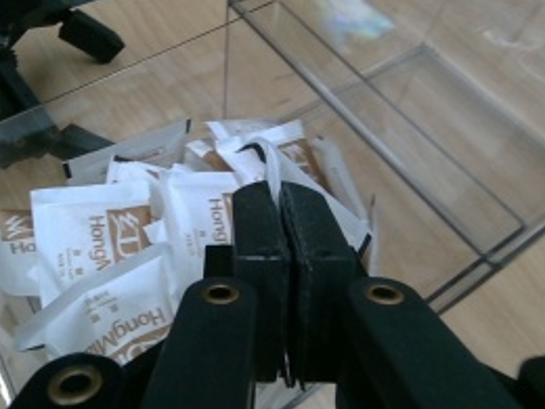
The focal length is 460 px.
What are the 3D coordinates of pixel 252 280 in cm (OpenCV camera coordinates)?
(-0.4, 1.3, 8.0)

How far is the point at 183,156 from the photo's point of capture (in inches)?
9.53

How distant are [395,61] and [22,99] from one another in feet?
0.85

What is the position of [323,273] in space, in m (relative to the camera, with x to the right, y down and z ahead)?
(0.008, 0.012, 0.078)

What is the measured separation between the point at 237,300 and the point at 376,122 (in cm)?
12.6

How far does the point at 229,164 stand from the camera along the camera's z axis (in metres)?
0.22

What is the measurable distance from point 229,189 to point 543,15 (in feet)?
0.75

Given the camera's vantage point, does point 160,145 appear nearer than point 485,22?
Yes

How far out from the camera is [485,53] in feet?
1.09

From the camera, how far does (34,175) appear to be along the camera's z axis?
0.681 feet

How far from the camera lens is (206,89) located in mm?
233

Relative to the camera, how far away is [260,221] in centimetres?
9.2

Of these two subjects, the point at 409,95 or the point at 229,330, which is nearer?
the point at 229,330

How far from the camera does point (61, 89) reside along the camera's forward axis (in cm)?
30.5

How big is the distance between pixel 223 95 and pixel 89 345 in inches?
5.76

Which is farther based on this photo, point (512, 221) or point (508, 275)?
point (508, 275)

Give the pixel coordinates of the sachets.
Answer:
(105, 244)

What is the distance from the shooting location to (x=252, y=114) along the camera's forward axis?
0.814 ft
